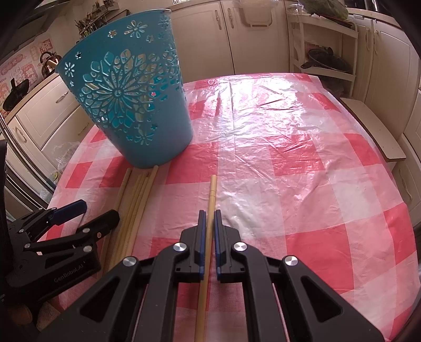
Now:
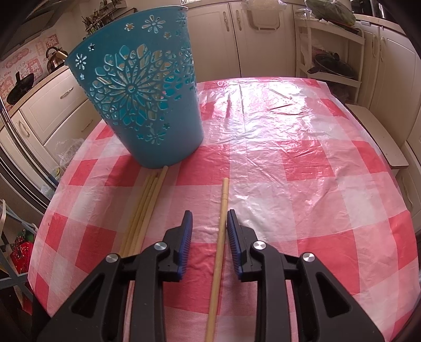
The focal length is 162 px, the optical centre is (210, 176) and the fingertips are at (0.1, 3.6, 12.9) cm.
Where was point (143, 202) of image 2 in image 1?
[135, 202]
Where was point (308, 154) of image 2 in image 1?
[297, 148]
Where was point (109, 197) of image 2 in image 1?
[104, 198]
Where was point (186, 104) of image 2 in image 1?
[172, 104]
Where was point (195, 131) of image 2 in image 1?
[183, 130]
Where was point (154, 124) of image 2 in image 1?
[142, 126]
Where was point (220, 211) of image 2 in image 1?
[208, 208]
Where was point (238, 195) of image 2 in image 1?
[225, 191]
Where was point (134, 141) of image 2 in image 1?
[124, 143]
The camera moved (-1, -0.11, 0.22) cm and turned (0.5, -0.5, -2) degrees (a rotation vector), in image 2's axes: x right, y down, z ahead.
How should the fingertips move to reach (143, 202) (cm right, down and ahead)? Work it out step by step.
In image 1: (135, 202)
Lens distortion: small
Without the rotation = (135, 202) rotated by (-0.5, 0.5, 2) degrees = (136, 201)
Disparity in x = 136 − 143 = -7 px, too small to triangulate
Estimated depth ≈ 15.5 cm
Right of the camera ≈ -6.9 cm
Down from the camera ≈ 2.7 cm
Offset = (right, down, depth) − fingertips = (-6.9, 2.7, 15.5) − (0.1, 3.6, 12.9) = (-7.0, -0.9, 2.6) cm
Between the fingers? no
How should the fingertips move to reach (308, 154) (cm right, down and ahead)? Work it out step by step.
In image 1: (297, 148)
Lens distortion: too large to triangulate
Estimated depth ≈ 15.3 cm
Right of the camera ≈ 10.7 cm
Down from the camera ≈ -2.4 cm
Offset = (right, down, depth) − fingertips = (10.7, -2.4, 15.3) − (0.1, 3.6, 12.9) = (10.6, -6.0, 2.4) cm
Between the fingers? no
